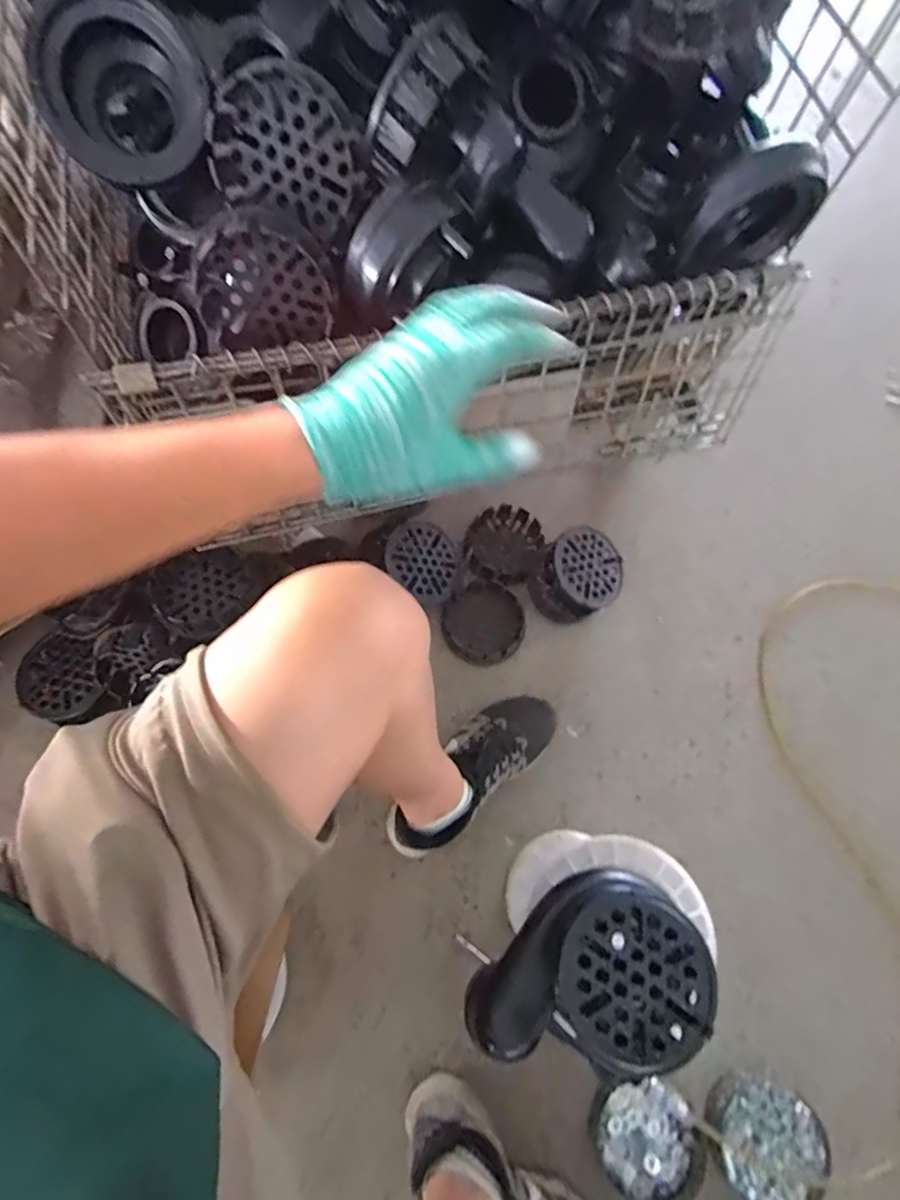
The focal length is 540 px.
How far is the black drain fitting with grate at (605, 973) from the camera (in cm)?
49.9
